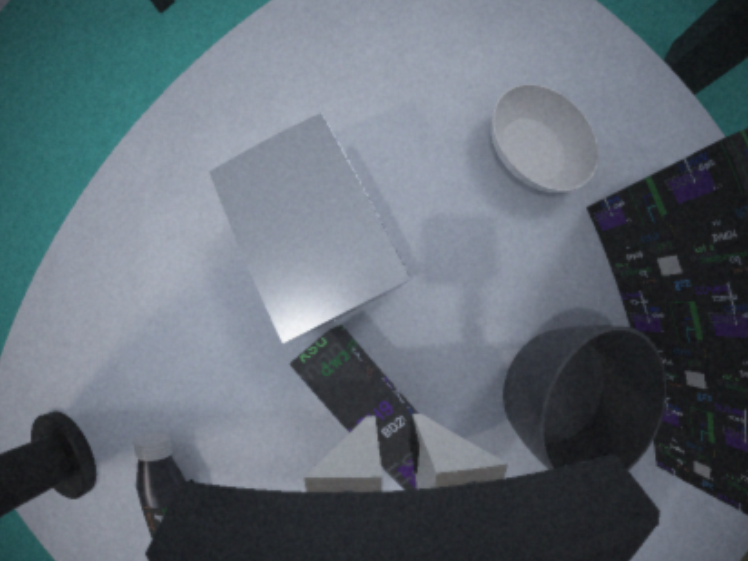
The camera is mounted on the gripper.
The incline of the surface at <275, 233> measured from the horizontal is 0°.
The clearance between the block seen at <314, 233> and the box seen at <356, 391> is 0.4 cm.
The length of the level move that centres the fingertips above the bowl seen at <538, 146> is 21.2 cm.
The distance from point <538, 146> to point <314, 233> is 19.6 cm.
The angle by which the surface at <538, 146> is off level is 0°.
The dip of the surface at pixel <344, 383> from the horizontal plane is 0°.
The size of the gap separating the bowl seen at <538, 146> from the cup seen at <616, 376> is 9.3 cm.
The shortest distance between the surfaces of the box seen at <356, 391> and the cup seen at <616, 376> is 4.7 cm.
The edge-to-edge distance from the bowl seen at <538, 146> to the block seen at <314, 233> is 10.3 cm.
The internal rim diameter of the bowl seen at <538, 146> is 8.6 cm.
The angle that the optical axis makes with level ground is 85°.
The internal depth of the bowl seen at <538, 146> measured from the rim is 2.7 cm.
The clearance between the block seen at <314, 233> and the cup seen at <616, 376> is 9.2 cm.
